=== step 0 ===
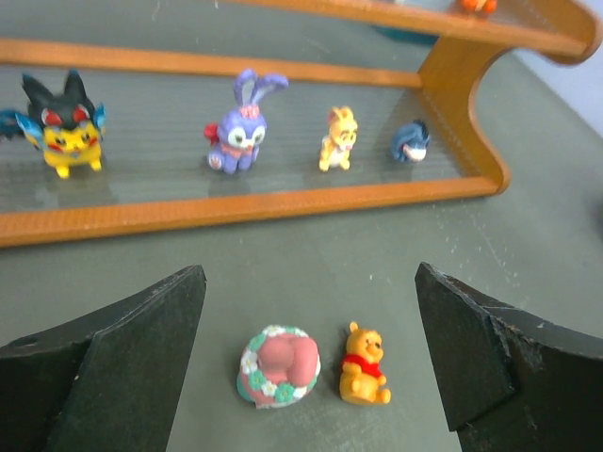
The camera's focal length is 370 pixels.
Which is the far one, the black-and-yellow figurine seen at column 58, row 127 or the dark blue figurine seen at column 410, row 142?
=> The dark blue figurine
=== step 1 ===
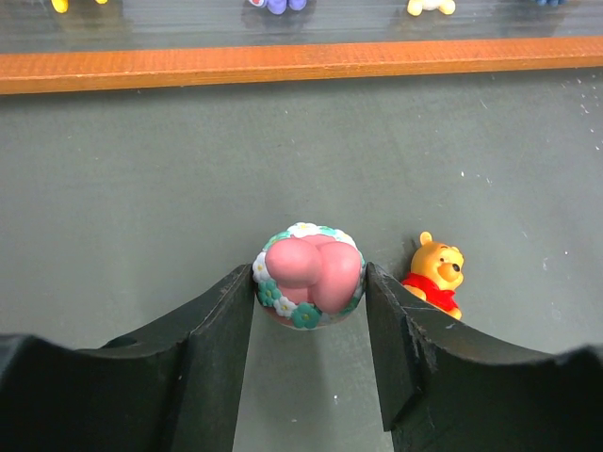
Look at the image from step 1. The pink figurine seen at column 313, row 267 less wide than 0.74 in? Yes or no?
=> No
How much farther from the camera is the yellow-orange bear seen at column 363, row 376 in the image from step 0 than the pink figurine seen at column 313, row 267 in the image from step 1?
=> 4 in
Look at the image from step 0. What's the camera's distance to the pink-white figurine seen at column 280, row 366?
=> Approximately 7 in
